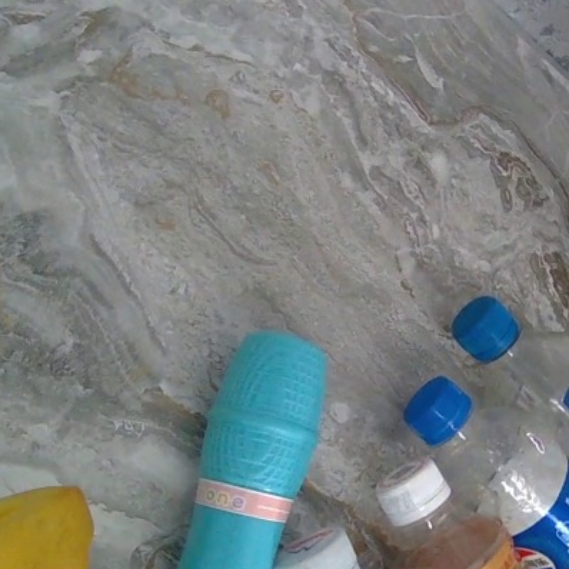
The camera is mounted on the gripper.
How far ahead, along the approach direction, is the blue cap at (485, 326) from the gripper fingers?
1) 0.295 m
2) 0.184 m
2
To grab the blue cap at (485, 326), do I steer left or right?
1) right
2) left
1
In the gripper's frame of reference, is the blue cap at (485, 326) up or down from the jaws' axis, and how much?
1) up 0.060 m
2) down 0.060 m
2
